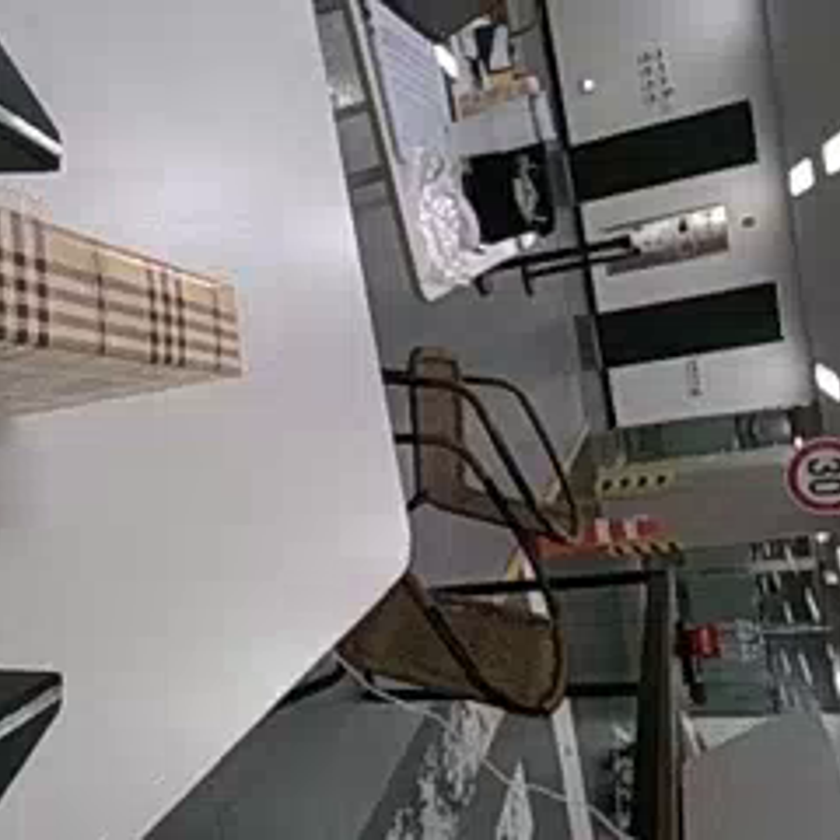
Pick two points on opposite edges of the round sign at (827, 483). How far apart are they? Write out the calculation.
True span ≈ 44.9 cm
Edges: (827, 439), (827, 512)
Apparent span = 512 − 439 = 73 px
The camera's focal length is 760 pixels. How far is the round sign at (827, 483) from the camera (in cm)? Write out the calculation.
Distance from the camera = focal length × true span ÷ apparent span = 760 × 44.9 ÷ 73 = 467.5 cm
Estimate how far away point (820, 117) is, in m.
7.220
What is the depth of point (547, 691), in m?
1.502
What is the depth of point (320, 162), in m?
0.612
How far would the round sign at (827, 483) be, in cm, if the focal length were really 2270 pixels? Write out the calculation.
Distance from the camera = focal length × true span ÷ apparent span = 2270 × 44.9 ÷ 73 = 1396.2 cm
